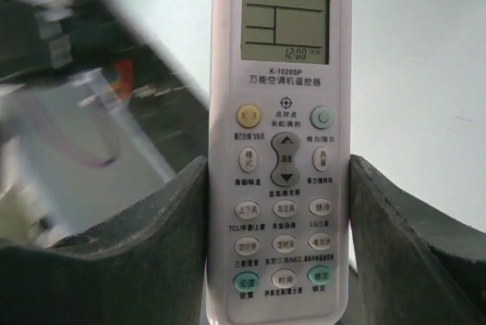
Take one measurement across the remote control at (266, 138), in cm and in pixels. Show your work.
Physical size ~ 4.6 cm
Edges: (209, 138), (348, 140)
Size in the image = sqrt((348 - 209)**2 + (140 - 138)**2) = 139 px
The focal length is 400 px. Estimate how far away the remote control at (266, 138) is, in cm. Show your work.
Distance from the camera = focal length * physical size / size in the image = 400 * 4.6 / 139 = 13.2 cm
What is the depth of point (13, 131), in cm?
75.7
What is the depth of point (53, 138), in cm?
66.3
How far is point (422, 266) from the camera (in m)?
0.063
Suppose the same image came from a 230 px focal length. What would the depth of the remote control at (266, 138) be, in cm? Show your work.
Distance from the camera = focal length * physical size / size in the image = 230 * 4.6 / 139 = 7.6 cm
